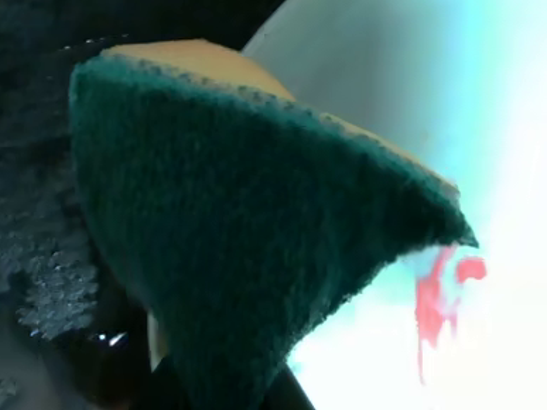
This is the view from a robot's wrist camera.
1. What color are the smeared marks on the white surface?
Red or pinkish-red
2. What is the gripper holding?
A green and yellow sponge
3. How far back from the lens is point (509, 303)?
Its depth is about 12.1 cm.
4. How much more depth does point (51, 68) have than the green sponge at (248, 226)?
Roughly 4.0 cm.
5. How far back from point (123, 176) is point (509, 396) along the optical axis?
Something like 5.8 cm.
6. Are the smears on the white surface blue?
No, the smears on the white surface are red.
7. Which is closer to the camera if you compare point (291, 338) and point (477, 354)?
Point (291, 338), I think.
